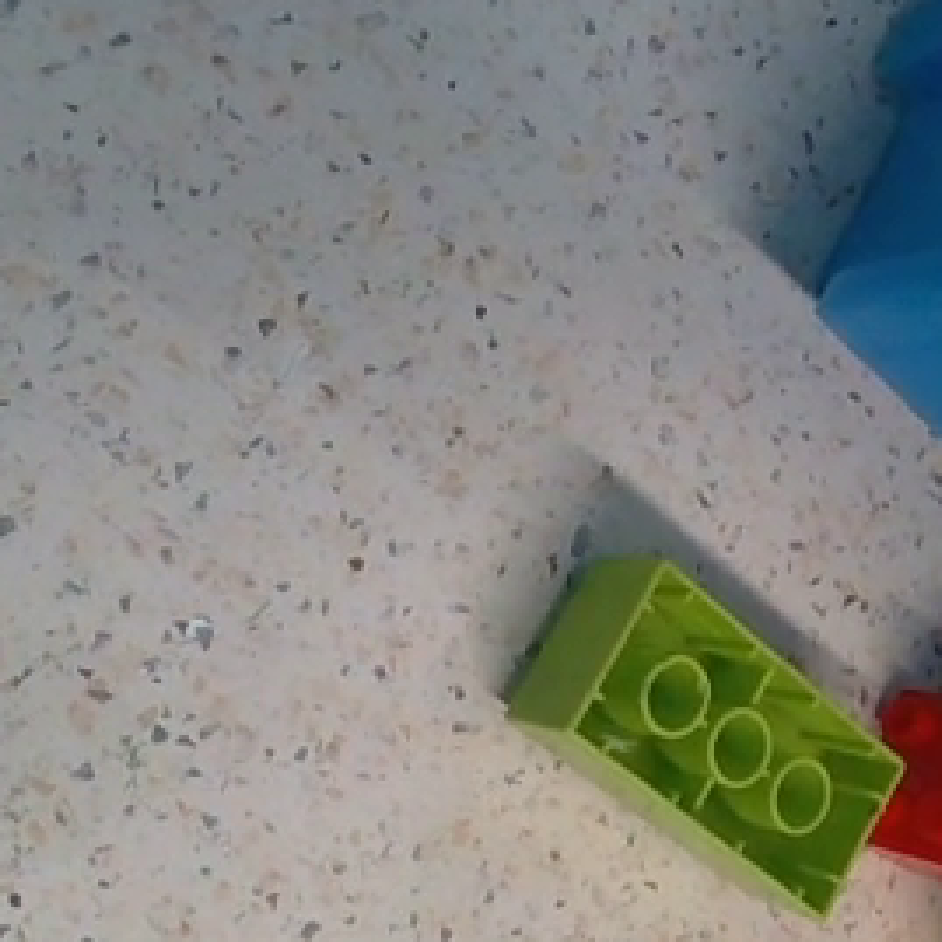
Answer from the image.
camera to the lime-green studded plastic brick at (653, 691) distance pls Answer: 0.221m
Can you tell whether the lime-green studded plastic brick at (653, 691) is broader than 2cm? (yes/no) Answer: yes
